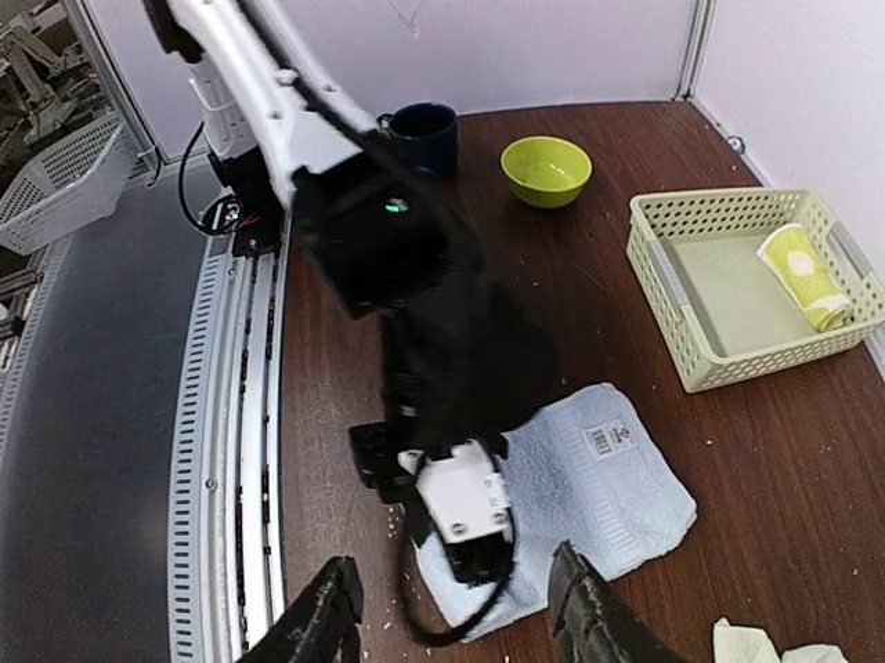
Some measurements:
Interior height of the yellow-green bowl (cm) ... 4 centimeters
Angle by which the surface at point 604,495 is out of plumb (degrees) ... 84°
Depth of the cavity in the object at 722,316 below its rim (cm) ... 8 centimeters
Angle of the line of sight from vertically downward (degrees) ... 33°
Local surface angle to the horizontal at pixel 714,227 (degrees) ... 85°
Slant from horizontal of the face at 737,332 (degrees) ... 1°
